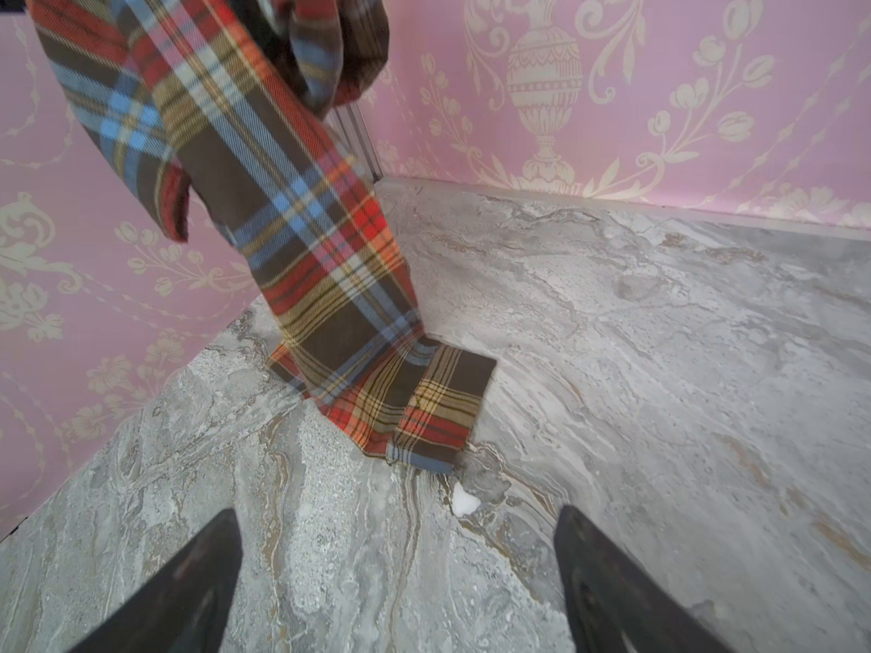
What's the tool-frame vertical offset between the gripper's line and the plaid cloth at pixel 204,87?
up 10.1 centimeters
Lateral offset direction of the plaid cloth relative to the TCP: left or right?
left
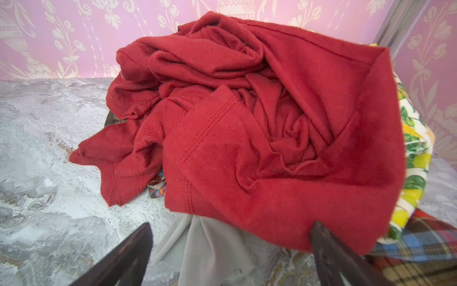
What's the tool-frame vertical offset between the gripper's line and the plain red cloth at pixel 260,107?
up 4.2 centimeters
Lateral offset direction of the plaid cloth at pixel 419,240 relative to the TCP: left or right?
right
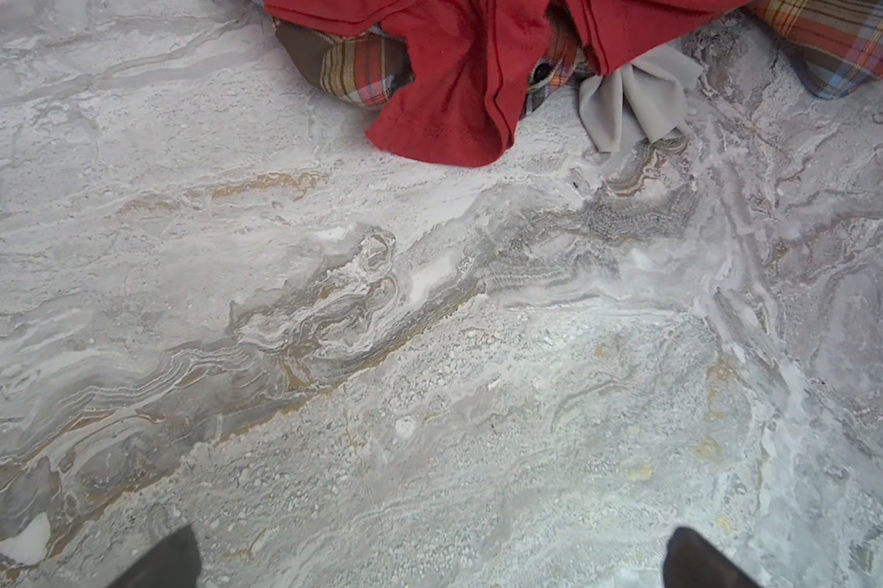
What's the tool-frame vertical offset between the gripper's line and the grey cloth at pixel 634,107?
up 3.8 centimeters
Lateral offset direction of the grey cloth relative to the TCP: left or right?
right
